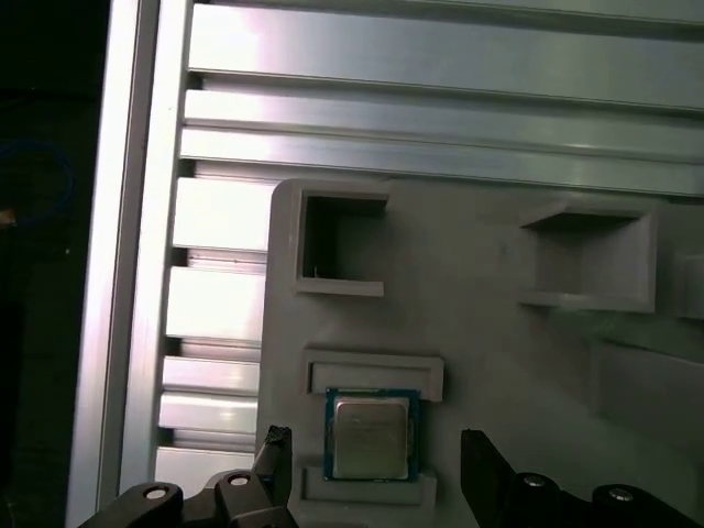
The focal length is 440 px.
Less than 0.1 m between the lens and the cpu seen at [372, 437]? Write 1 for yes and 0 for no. 0
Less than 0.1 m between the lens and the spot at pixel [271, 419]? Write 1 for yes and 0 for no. 0
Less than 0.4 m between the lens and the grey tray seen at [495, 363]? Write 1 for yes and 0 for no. 1
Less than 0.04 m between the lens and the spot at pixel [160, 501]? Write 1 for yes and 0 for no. 0
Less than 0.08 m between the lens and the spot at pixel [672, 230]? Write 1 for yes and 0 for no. 0
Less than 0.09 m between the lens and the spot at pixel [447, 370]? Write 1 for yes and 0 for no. 0
